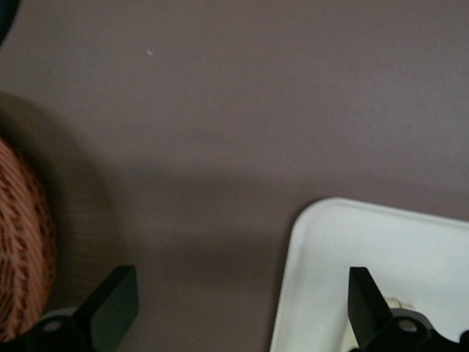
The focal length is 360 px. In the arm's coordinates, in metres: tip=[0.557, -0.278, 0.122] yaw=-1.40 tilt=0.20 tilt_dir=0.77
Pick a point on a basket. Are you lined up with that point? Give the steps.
Basket: at (14, 250)
Where the gripper would land: (273, 223)
Gap right in the image ≈ -0.170 m
Gap up in the image ≈ -0.008 m
Image right, in the arm's axes = (cos(yaw), sin(yaw)) = (cos(-1.40), sin(-1.40)) = (0.170, -0.985)
Image up, in the arm's axes = (-sin(yaw), cos(yaw)) = (0.985, 0.170)
Move = gap right × image right + gap up × image up = -0.170 × (0.170, -0.985) + (-0.008) × (0.985, 0.170) = (-0.037, 0.166) m
New position = tip + move = (0.557, -0.278) + (-0.037, 0.166) = (0.520, -0.112) m
Distance to move = √((-0.037)² + 0.166²) = 0.170 m
Lined up (within 0.02 m)? 0.170 ≥ 0.02, so no
